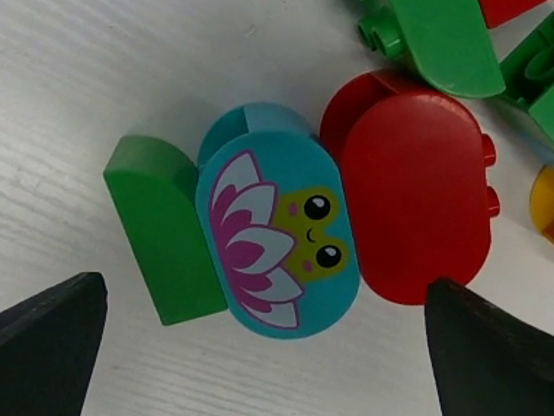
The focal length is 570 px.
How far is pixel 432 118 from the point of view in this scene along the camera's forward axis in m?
0.141

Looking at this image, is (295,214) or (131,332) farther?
(131,332)

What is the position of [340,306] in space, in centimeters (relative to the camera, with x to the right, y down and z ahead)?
(1.8, 2.8, 16.0)

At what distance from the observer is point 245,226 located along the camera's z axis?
0.482 ft

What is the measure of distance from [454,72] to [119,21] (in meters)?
0.089

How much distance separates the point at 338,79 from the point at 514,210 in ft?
0.252

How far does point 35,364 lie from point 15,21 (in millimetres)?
94

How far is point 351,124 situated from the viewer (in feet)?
0.471

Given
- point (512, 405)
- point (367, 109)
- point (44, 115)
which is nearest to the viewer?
point (512, 405)

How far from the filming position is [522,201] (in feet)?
0.623

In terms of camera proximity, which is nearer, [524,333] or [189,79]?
[524,333]

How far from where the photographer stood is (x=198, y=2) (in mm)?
155

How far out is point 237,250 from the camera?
0.149m

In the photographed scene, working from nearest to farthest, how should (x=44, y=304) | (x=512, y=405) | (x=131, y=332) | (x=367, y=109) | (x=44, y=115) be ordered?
(x=512, y=405) < (x=44, y=304) < (x=367, y=109) < (x=44, y=115) < (x=131, y=332)

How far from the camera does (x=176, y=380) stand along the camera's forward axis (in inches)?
7.95

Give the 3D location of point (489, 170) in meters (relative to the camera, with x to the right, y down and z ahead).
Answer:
(0.069, -0.012, 0.184)

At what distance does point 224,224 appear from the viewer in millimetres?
146

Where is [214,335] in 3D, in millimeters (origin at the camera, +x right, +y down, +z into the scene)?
(-22, 44, 196)

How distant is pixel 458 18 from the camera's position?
133mm

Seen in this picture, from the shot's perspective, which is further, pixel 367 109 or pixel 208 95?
pixel 208 95

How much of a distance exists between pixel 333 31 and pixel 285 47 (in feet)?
0.047

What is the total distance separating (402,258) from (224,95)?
0.225ft

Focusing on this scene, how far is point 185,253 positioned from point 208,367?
2.73 inches
